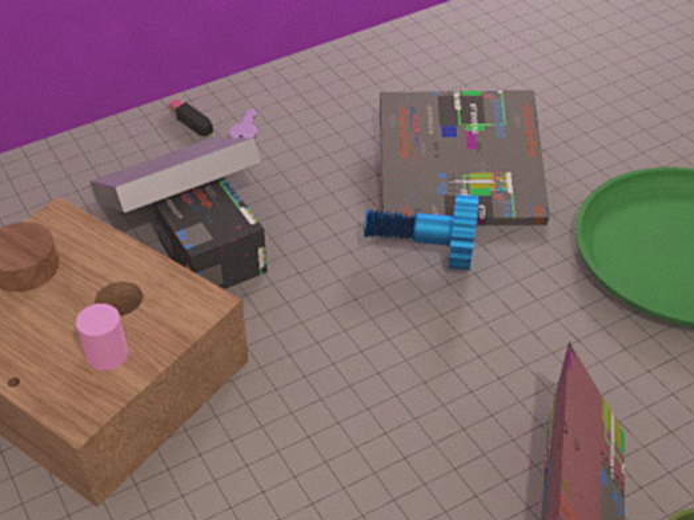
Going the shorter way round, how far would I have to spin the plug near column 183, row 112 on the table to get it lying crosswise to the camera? 47 deg
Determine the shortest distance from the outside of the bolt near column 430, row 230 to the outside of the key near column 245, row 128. 5.6 inches
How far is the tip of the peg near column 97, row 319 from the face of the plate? 1.1 inches
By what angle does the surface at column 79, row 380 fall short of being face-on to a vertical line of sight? 0 deg
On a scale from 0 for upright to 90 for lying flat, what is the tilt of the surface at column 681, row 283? 90 deg
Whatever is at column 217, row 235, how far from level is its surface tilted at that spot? 0 deg
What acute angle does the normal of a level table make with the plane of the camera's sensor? 44 deg
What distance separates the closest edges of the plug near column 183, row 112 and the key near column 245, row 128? 0.5 inches
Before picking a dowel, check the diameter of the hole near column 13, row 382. 0.3 inches
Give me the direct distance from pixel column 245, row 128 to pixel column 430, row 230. 7.8 inches
